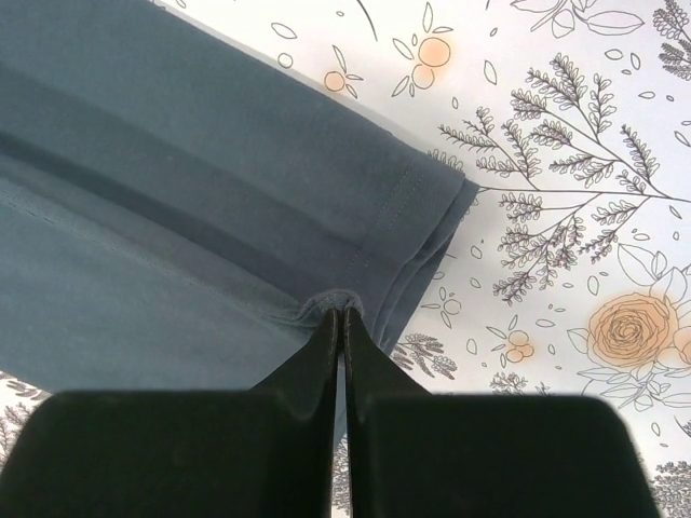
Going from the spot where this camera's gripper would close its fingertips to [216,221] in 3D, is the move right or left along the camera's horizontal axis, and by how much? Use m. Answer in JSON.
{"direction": "left", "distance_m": 0.059}

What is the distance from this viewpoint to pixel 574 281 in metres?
0.196

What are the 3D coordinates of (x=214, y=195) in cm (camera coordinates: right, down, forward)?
(-6.0, -3.1, 19.4)

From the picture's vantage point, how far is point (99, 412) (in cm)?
3.3

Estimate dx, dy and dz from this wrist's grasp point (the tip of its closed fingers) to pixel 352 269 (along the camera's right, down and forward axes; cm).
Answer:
(0.4, -1.7, 4.8)

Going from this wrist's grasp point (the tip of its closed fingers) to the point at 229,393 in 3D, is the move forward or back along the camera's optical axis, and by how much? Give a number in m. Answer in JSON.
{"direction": "back", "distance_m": 0.115}

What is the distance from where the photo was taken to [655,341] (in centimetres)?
20.1

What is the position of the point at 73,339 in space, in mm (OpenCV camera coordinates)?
(-143, 40, 221)

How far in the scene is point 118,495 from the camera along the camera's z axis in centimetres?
2.9

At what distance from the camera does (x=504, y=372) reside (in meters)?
0.215

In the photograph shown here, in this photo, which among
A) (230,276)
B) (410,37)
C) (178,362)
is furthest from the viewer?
(178,362)

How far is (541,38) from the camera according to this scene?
0.166 m

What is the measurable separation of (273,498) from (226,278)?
16.0cm

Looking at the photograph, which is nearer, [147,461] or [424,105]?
[147,461]

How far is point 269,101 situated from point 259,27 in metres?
0.030

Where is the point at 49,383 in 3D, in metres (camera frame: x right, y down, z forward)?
(-0.167, 0.067, 0.236)

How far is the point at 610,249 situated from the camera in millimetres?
190

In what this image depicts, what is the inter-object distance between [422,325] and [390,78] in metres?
0.116

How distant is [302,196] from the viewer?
7.54 inches

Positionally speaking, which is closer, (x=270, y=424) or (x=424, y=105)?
(x=270, y=424)

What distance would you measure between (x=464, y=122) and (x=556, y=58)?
0.138 feet

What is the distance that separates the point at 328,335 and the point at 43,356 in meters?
0.196

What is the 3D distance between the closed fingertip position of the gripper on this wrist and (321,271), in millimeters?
53

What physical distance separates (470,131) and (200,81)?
0.387 feet

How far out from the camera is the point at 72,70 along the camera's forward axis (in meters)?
0.184

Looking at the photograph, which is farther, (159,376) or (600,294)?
(159,376)

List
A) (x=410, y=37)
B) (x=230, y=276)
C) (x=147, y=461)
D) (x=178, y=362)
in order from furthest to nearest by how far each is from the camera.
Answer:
(x=178, y=362)
(x=230, y=276)
(x=410, y=37)
(x=147, y=461)
